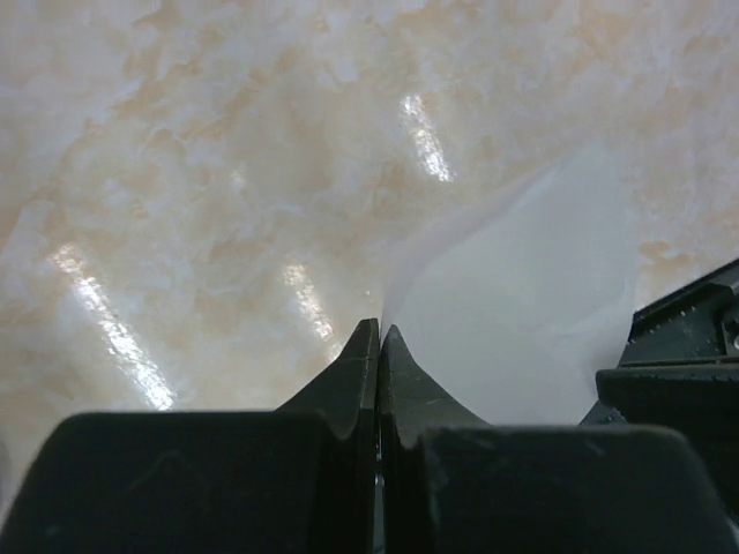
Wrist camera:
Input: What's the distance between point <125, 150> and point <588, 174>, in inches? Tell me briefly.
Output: distance from point <125, 150> to point <588, 174> is roughly 11.8 inches
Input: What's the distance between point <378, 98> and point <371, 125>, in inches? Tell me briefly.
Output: distance from point <378, 98> to point <371, 125> is roughly 0.6 inches
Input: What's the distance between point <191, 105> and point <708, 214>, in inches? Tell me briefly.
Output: distance from point <191, 105> to point <708, 214> is roughly 15.0 inches
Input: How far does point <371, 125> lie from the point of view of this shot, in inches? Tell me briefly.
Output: The range from the camera to point <371, 125> is 10.8 inches.
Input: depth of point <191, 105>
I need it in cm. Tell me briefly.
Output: Point <191, 105> sits 24.9 centimetres from the camera.
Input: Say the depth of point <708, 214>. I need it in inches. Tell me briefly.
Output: From the viewpoint of this photo, point <708, 214> is 13.8 inches away.
